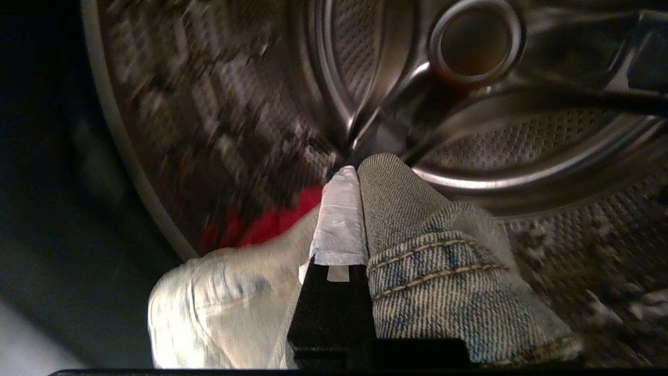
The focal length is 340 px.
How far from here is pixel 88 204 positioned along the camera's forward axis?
240mm

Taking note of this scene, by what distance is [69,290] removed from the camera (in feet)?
0.744

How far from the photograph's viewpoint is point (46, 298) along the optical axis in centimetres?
21.4

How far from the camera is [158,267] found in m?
0.288

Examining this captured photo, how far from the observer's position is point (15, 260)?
0.198 m

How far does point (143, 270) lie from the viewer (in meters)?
0.276

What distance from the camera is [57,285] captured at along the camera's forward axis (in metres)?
0.220

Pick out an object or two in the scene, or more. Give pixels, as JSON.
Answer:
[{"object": "red garment", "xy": [271, 225]}, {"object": "drum", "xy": [496, 131]}]

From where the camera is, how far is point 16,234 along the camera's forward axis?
0.197 meters
